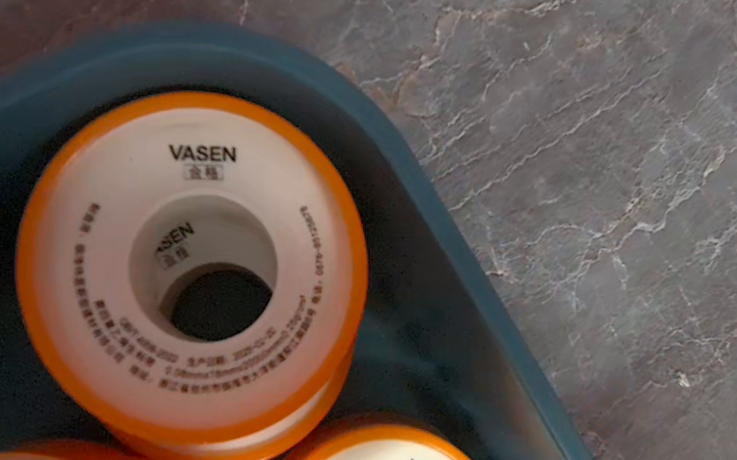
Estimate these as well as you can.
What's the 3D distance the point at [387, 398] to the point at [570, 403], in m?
Approximately 0.066m.
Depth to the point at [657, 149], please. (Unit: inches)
Depth: 8.4in.
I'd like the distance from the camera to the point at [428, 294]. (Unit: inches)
It's roughly 5.9in from the lens.
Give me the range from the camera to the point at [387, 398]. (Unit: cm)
Around 18.5cm.
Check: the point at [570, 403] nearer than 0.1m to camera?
No
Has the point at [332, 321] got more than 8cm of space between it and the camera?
Yes
